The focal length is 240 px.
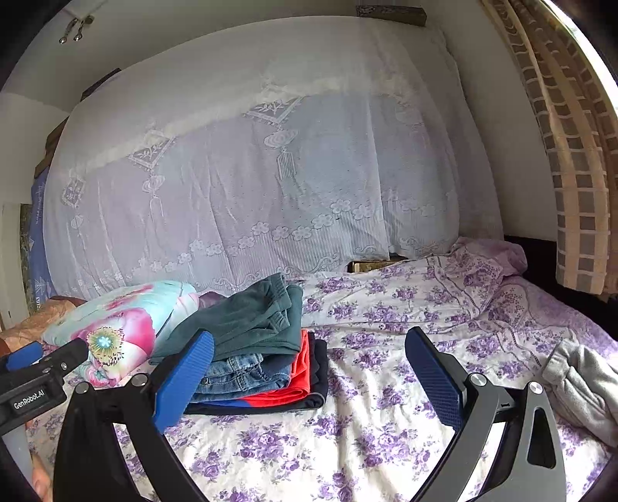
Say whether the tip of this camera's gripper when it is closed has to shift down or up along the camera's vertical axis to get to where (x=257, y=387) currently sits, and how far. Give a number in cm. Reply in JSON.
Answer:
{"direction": "down", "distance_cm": 13.0}

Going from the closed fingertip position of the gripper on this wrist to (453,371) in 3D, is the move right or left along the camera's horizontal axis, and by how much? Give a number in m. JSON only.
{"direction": "right", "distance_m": 0.051}

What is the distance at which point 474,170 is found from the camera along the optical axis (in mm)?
582

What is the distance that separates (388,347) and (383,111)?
0.63 metres

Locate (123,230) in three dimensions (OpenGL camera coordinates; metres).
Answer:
(-0.653, 0.113, -0.633)

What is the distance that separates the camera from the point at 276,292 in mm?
339

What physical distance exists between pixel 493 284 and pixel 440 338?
23.3 centimetres

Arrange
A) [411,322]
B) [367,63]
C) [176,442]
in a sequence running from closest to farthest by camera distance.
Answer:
[176,442]
[411,322]
[367,63]

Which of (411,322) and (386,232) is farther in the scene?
(386,232)

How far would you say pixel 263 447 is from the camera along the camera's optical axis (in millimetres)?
226

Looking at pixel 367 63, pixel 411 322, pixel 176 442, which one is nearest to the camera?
pixel 176 442

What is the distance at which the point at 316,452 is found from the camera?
0.708ft

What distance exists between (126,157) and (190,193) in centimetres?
33.4

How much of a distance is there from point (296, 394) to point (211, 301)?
0.50 m

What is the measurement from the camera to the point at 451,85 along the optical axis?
22.35 inches

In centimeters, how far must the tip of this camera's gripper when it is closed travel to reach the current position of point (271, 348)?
17.7

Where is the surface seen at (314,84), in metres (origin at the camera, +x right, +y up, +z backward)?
(0.010, 0.547, -0.578)

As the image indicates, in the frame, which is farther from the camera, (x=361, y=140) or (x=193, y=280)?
(x=193, y=280)

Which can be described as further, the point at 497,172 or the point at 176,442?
the point at 497,172

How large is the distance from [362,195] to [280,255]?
26.7 cm

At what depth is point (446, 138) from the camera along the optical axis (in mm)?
572

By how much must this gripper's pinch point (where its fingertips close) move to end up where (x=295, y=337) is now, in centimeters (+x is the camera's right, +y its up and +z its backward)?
(-2.1, -5.8, -16.1)

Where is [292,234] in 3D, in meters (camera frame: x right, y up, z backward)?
(-0.048, 0.075, -0.619)

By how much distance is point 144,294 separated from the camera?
0.53 meters

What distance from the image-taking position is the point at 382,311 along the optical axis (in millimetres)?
497

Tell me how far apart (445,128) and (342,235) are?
50.0 cm

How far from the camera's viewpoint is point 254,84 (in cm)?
59.0
